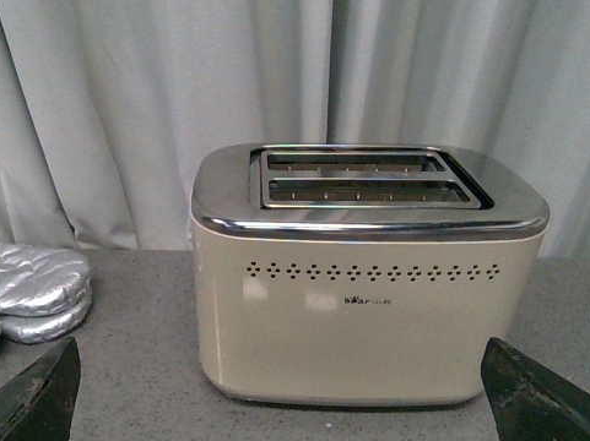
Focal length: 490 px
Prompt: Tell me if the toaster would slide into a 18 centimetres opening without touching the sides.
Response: Nope

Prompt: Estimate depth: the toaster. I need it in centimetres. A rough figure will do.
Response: Looks like 33 centimetres.

